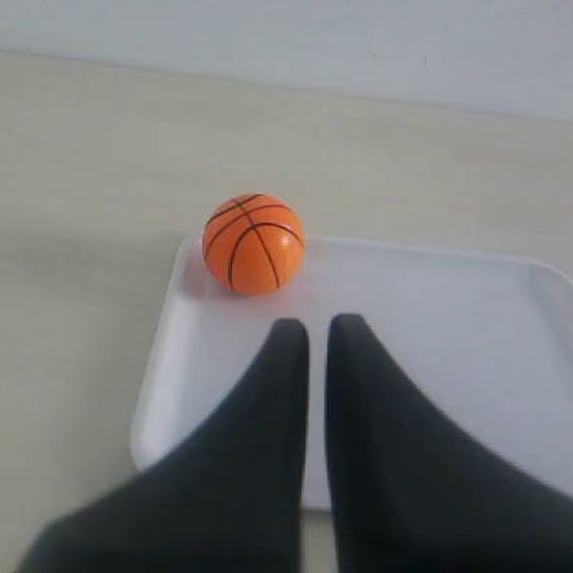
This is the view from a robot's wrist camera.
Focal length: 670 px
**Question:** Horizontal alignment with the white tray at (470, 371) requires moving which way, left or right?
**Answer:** right

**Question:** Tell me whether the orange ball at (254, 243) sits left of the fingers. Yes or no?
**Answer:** yes

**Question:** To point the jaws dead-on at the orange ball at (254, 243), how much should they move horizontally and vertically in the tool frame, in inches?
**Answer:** 1.4 in to the left, 2.8 in down

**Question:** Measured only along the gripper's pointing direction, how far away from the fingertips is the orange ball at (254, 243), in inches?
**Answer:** 9.4 in

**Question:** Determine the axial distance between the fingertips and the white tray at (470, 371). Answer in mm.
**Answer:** 222 mm

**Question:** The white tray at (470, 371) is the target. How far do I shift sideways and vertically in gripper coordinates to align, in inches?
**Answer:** 3.3 in to the right, 5.6 in down

